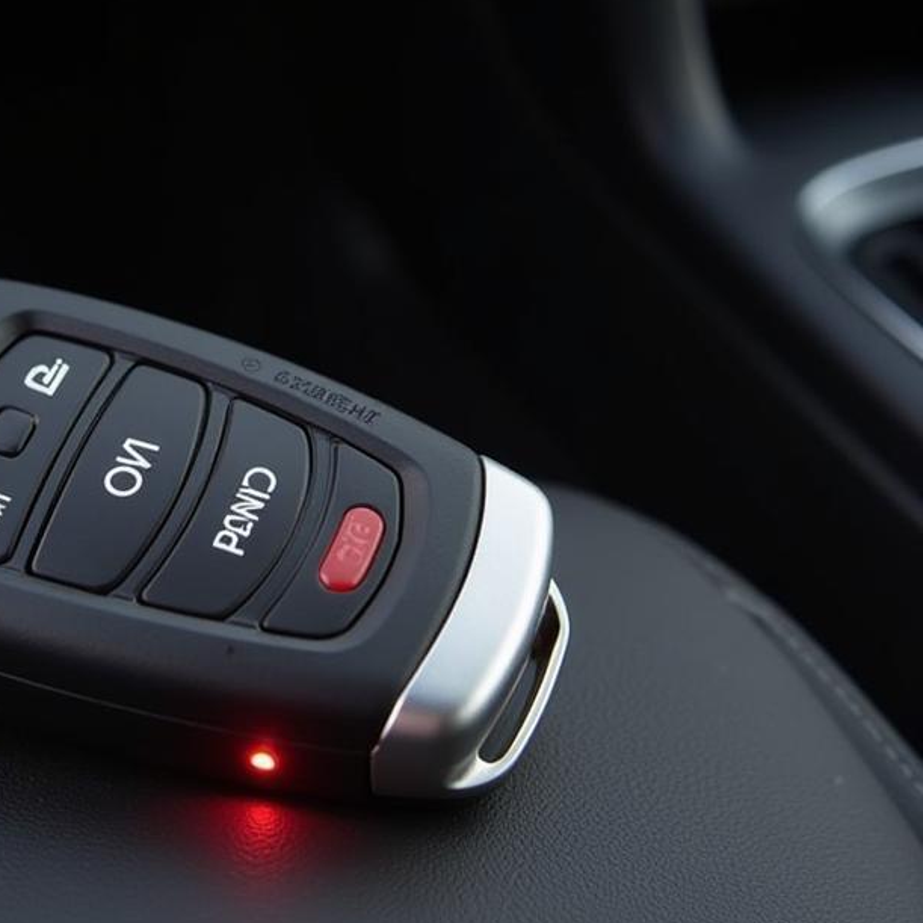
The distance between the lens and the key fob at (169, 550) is 0.309 meters.
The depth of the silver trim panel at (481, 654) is 0.300 meters.
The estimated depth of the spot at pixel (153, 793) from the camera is 0.308 meters.
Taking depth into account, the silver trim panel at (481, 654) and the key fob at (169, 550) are 0.034 meters apart.
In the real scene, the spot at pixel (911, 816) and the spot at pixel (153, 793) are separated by 0.090 meters, point to point.
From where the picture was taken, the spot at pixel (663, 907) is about 0.304 meters away.
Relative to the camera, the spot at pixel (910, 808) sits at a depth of 0.339 meters.
